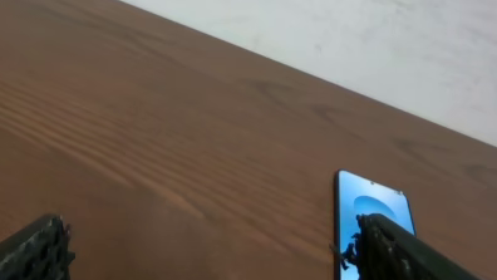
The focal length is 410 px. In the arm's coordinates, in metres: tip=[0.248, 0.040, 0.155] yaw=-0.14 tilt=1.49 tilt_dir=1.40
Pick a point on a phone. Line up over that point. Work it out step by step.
Phone: pixel (363, 197)
Spot straight below the gripper: below the picture
Gap right in the picture ≈ 0.202 m
Gap up in the picture ≈ 0.216 m
Picture right, in the arm's axes = (cos(yaw), sin(yaw)) = (cos(-0.14), sin(-0.14)) = (0.990, -0.140)
Picture up, in the arm's axes = (-sin(yaw), cos(yaw)) = (0.140, 0.990)
Move = gap right × picture right + gap up × picture up = 0.202 × (0.990, -0.140) + 0.216 × (0.140, 0.990) = (0.230, 0.186) m
New position = tip + move = (0.248, 0.040) + (0.230, 0.186) = (0.478, 0.226) m
Distance to move = √(0.230² + 0.186²) = 0.296 m
Already lined up (within 0.02 m)? 0.296 ≥ 0.02, so no
